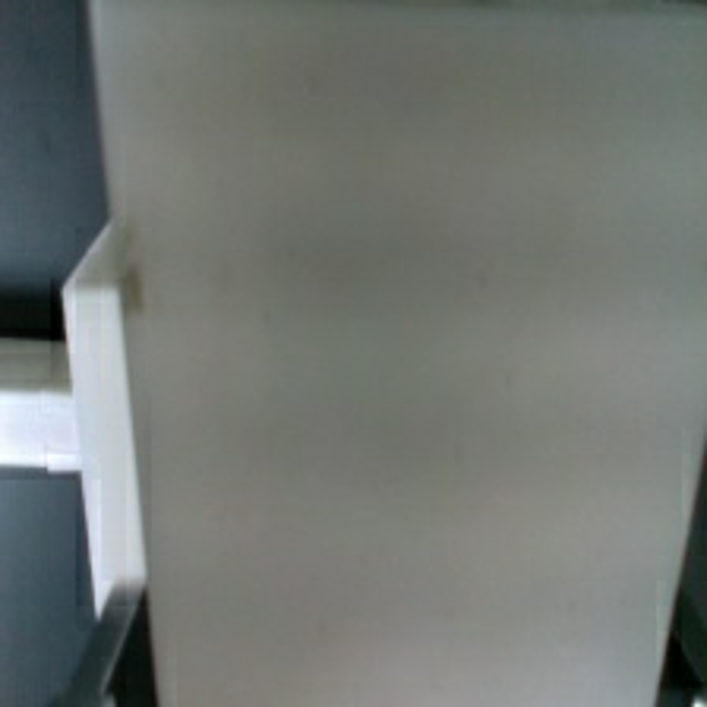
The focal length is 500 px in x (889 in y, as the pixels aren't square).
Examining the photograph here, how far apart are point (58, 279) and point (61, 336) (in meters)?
0.016

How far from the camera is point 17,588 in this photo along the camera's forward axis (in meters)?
0.263

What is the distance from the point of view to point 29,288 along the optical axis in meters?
0.229

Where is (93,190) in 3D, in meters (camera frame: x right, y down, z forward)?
(-0.117, -0.039, 0.221)

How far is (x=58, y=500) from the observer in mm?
253

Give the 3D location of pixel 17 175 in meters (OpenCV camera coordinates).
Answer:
(-0.149, -0.042, 0.218)

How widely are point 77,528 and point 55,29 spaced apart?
138 millimetres

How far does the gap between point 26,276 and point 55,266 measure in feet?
0.044

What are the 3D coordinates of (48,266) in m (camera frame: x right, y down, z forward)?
(-0.141, -0.021, 0.228)

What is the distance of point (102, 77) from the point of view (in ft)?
0.692

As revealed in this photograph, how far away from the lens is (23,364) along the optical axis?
22.6 cm

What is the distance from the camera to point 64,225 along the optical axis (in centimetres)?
22.4

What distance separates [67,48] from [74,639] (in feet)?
0.577

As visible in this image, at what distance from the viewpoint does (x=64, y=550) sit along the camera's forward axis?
260mm

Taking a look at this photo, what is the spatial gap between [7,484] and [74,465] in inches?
2.04

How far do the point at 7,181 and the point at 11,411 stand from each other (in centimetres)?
5.7

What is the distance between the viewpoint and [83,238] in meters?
0.226

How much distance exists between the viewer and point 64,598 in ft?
0.876
